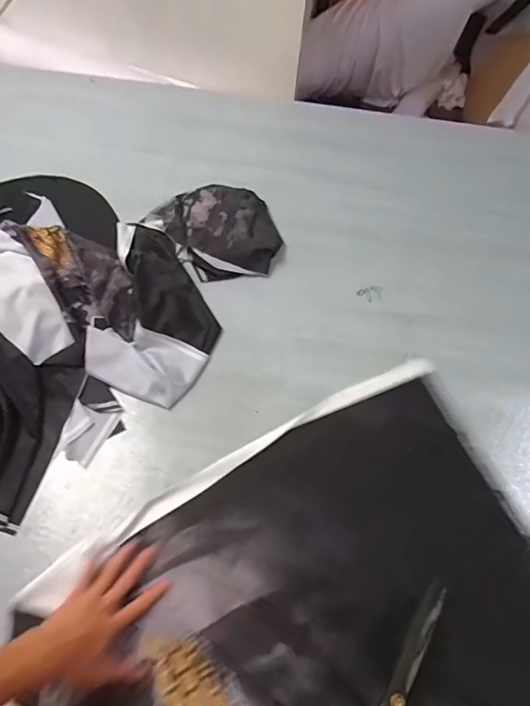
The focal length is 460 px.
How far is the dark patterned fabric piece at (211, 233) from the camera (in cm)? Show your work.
Edge pixels: (141, 224), (275, 224)
Physical span ≈ 24.6 cm
Span in the image = 275 - 141 = 134 px
Distance from the camera = focal length · physical span / span in the image = 460 · 24.6 / 134 = 84.4 cm
